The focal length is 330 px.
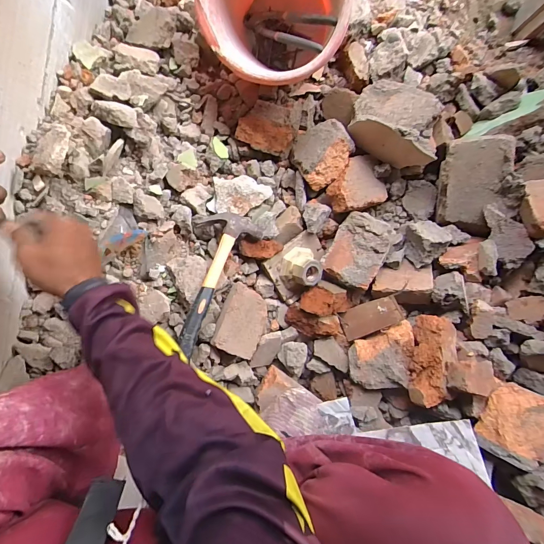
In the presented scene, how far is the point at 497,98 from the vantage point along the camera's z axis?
699mm

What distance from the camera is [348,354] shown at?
67.8 cm

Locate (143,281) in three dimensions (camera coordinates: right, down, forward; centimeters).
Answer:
(-22.2, 1.6, 57.9)

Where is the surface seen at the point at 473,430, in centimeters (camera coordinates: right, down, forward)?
(36.9, 29.0, 61.2)

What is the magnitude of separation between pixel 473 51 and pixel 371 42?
9.25 inches

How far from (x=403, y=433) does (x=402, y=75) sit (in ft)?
2.403

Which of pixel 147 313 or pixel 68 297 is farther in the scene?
pixel 147 313

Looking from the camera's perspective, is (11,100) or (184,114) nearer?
(11,100)

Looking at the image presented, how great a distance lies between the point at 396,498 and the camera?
0.712 feet

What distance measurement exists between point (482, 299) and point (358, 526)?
1.952 ft

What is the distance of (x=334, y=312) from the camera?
0.671 meters

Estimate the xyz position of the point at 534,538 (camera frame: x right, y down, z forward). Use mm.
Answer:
(431, 437, 548)

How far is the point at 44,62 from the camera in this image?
499 millimetres

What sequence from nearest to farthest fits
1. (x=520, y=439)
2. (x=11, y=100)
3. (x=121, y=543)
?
(x=121, y=543), (x=11, y=100), (x=520, y=439)

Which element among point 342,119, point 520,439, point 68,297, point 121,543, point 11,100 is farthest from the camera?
point 342,119

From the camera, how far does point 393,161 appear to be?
68.7 cm

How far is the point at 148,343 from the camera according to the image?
0.353 meters

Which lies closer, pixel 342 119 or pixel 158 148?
pixel 158 148

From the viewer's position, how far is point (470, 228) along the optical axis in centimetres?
68.1

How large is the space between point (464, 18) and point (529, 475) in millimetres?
954

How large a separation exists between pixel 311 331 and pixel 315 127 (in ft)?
1.357

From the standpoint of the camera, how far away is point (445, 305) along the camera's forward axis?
2.149 feet

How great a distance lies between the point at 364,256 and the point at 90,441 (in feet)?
1.774
